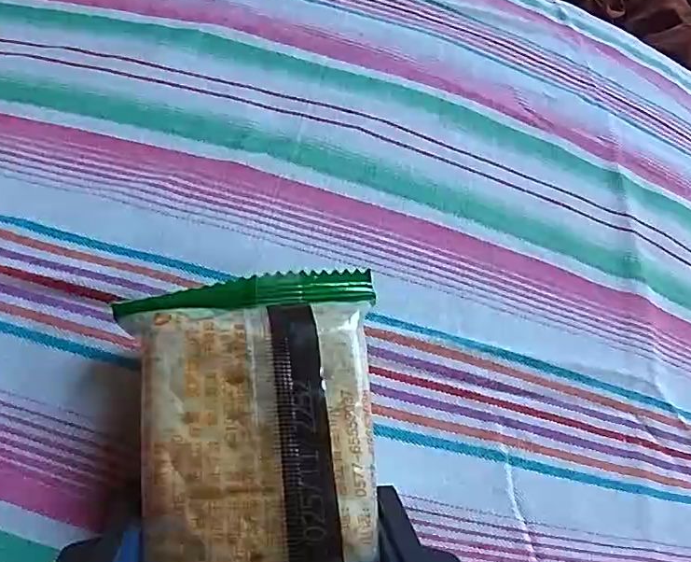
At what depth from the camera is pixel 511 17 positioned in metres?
0.27

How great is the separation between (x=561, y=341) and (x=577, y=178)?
7.8cm

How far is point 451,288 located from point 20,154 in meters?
0.13

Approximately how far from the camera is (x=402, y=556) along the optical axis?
0.09 metres

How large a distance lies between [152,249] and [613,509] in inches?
5.78

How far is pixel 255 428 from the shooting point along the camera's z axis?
0.341 ft

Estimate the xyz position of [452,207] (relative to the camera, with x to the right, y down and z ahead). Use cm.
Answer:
(3.5, -2.4, 18.4)

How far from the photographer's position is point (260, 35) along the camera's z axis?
0.675 ft

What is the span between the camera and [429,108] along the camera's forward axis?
0.21 meters

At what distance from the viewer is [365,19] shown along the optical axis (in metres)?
0.23

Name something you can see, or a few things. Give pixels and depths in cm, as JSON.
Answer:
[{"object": "cracker pack", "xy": [256, 517], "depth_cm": 9.5}]

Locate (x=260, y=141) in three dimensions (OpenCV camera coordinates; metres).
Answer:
(-0.025, -0.044, 0.175)

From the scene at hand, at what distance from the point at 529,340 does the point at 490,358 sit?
0.02 meters

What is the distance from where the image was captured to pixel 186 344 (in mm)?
111

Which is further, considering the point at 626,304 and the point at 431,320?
the point at 626,304

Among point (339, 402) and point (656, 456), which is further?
point (656, 456)

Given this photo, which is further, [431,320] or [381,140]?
[381,140]

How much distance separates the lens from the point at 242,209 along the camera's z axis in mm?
159
